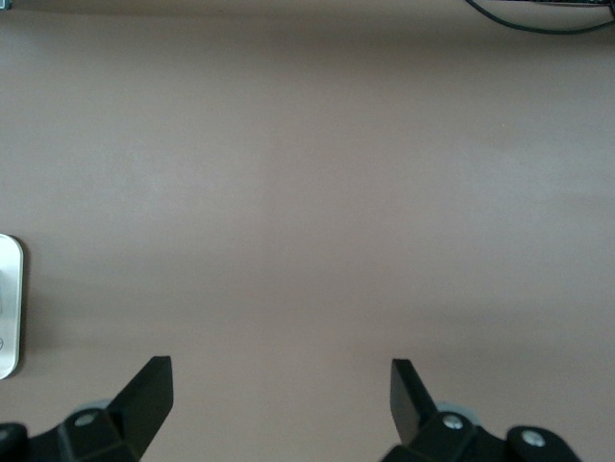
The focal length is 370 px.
What depth does the camera see the tray located at (9, 308) at? Measure in cm. No need to be exact. Number only. -> 55
How far into the scene is the surface at (451, 310), counting from the camera? Measure in cm. No need to be exact. Number only. -> 56
How far away from the viewer does the surface at (397, 314) sit? Measure in cm. No need to be exact. Number only. -> 56
Distance of the surface at (553, 288) from the lens? Measure in cm. No need to be exact. Number only. -> 56
Measure the straight-line distance from the tray located at (9, 308) to the surface at (553, 288). Measure in cm. No need to be exact. Number only. -> 82
please estimate depth for the surface at (94, 160)
Measure in cm. No need to be exact. Number only. -> 56
